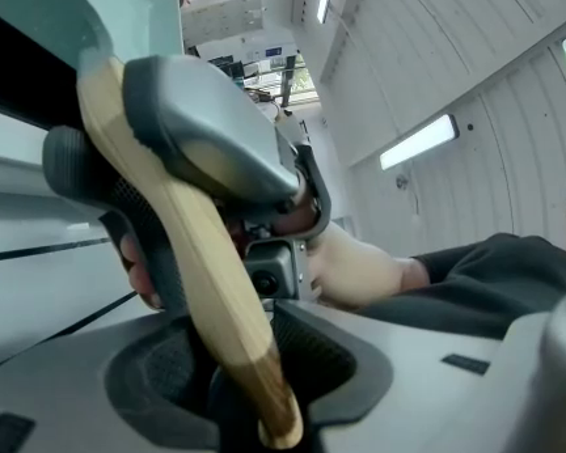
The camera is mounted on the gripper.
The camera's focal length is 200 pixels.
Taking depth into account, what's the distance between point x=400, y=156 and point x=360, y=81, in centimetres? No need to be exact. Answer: My estimate is 154 centimetres.
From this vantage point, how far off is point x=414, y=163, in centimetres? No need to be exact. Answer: Roughly 213 centimetres.
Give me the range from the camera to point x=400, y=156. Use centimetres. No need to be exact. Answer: Its depth is about 197 centimetres.
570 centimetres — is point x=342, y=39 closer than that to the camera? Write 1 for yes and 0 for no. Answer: 1
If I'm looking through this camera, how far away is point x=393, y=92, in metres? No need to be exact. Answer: About 2.05 metres.
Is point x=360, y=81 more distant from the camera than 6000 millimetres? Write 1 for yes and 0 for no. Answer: 0
